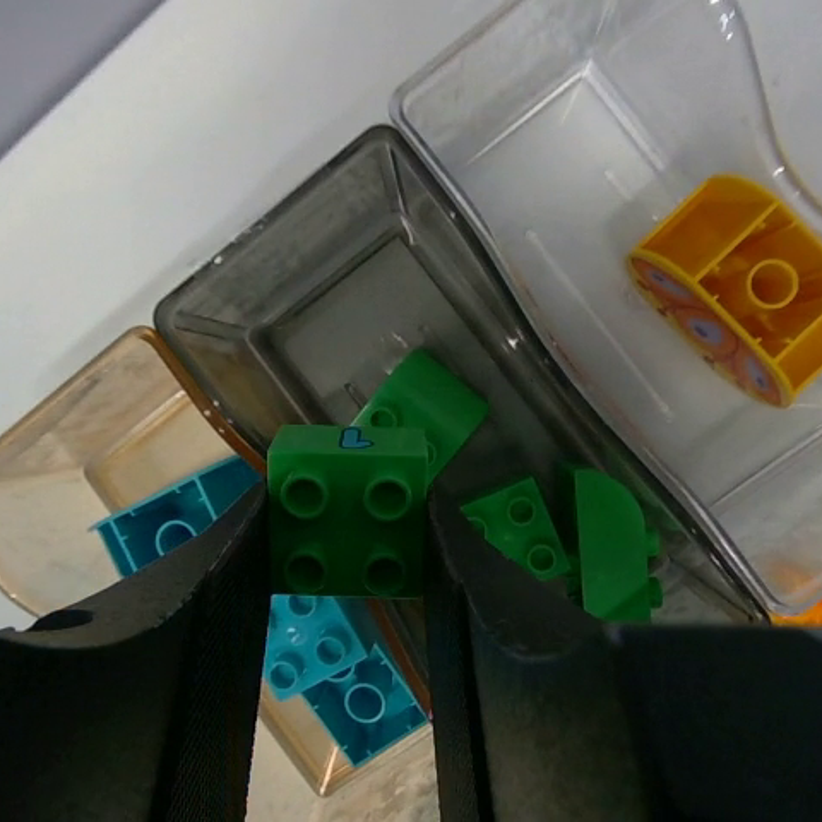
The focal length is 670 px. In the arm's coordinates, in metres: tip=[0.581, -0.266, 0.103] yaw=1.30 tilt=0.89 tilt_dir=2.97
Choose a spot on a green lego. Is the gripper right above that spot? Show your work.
Green lego: at (348, 507)
Spot straight below the gripper: (349, 494)
Gap right in the image ≈ 0.002 m
Gap up in the image ≈ 0.000 m
Image right, in the arm's axes = (cos(yaw), sin(yaw)) = (cos(1.30), sin(1.30)) = (0.267, 0.964)
Image up, in the arm's axes = (-sin(yaw), cos(yaw)) = (-0.964, 0.267)
Move = gap right × image right + gap up × image up = 0.002 × (0.267, 0.964) + 0.000 × (-0.964, 0.267) = (0.001, 0.002) m
Goal = tip + move = (0.581, -0.266) + (0.001, 0.002) = (0.582, -0.264) m
Length of the move = √(0.001² + 0.002²) = 0.002 m
Lined up (within 0.02 m)? 0.002 < 0.02, so yes
